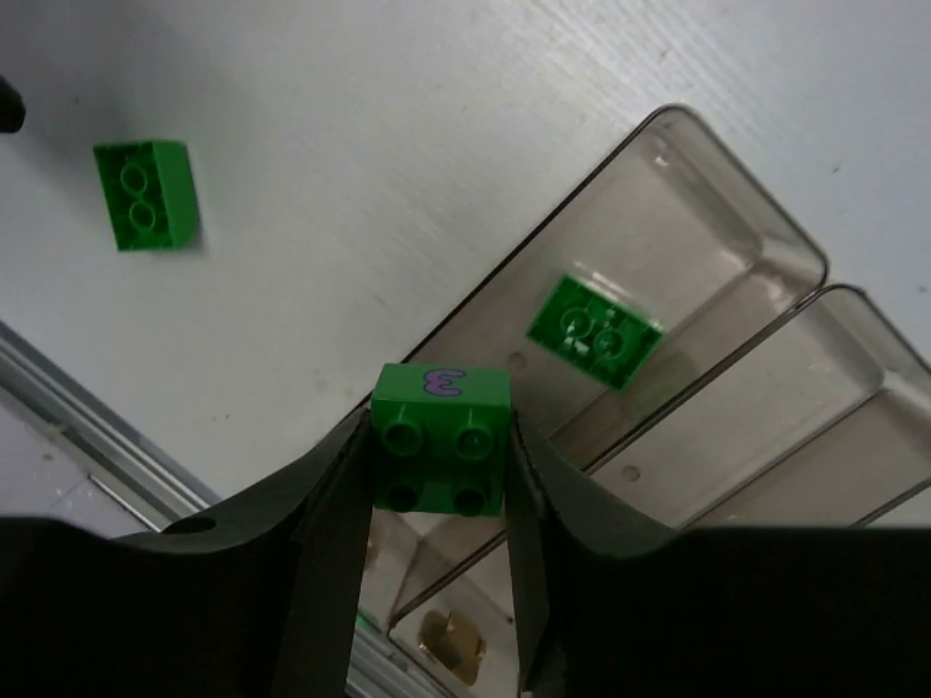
If the green lego at x=441, y=418 were picked up and set down right beside the green brick at x=600, y=335, would it have moved mostly away from the camera or toward the camera? away from the camera
Would a robot be mistaken if it reported that the green brick at x=600, y=335 appears right of the green lego at x=441, y=418 in the camera image? no
Taking x as the pixel column, increasing rightward, which object would argmin over x return: the green lego at x=441, y=418 or the green brick at x=600, y=335? the green lego
